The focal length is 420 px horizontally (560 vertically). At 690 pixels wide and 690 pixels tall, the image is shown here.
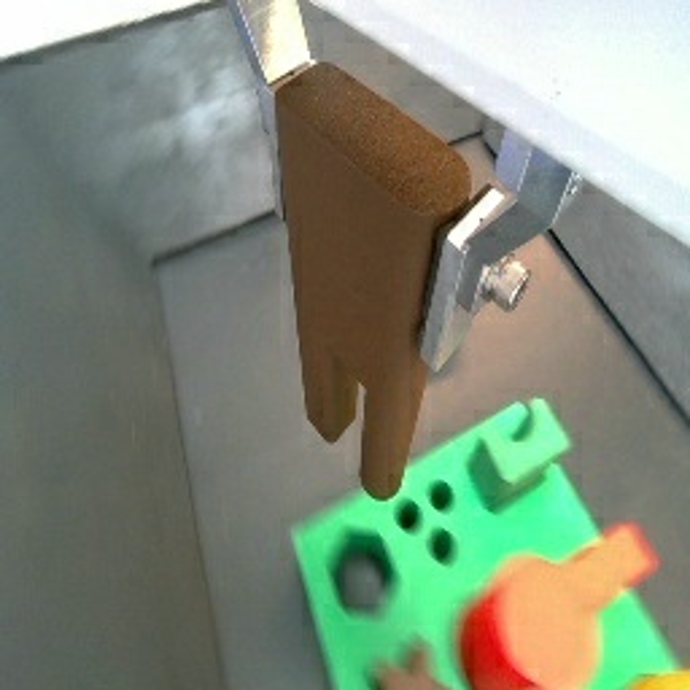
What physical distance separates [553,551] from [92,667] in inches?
13.60

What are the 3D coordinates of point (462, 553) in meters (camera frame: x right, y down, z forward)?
(0.101, 0.124, 0.339)

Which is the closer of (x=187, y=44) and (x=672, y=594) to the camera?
(x=672, y=594)

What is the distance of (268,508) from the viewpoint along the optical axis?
0.41 meters

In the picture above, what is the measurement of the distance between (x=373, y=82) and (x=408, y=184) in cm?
53.5

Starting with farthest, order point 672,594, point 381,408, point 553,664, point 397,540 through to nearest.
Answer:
point 672,594
point 397,540
point 553,664
point 381,408

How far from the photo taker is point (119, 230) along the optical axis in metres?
0.52

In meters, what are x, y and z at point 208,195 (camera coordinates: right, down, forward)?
(-0.166, -0.148, 0.546)

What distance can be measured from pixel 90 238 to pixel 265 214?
0.21 metres

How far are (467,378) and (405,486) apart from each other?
0.15 metres

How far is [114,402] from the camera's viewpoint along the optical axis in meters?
0.39

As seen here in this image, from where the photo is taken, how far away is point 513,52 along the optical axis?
7.0cm

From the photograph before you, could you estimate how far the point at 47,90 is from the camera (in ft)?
1.60

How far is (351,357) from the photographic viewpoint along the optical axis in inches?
6.91

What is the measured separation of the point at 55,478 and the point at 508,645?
1.063 feet

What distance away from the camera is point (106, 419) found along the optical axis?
37.6cm

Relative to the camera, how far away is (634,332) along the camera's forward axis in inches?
18.72

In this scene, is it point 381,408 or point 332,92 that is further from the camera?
point 381,408

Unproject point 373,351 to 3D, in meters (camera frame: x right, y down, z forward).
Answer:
(0.014, 0.001, 0.161)

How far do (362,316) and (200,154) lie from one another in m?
0.46

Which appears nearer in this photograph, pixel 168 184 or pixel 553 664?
pixel 553 664

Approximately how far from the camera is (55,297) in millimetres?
397

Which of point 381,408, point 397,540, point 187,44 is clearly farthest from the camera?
point 187,44
